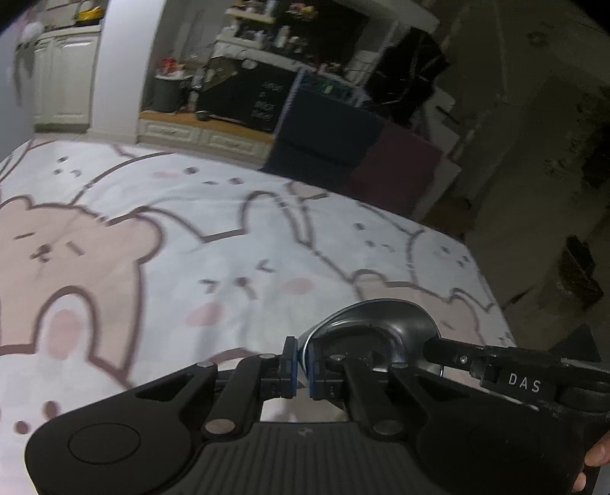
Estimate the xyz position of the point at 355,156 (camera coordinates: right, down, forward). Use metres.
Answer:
(0.222, -0.529, 1.144)

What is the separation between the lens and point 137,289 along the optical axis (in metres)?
0.299

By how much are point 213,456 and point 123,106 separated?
228.3 cm

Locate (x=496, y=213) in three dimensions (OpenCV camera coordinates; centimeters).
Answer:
(204.8, -69.0, 247.2)

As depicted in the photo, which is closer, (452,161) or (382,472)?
(382,472)

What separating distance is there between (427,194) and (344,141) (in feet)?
5.363

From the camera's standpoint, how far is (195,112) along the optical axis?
1.719 metres

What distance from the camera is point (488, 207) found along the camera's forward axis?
8.503ft

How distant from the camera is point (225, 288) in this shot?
35.2 centimetres

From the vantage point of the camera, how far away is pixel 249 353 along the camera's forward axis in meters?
0.310

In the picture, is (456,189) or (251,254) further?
(456,189)

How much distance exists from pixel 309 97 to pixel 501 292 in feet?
8.194

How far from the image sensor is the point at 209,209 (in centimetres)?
43.1

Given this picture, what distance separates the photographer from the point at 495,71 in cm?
141.8

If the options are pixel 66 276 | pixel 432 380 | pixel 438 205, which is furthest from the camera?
pixel 438 205

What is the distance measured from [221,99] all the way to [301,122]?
42.65 inches

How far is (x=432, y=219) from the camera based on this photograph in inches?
103.16
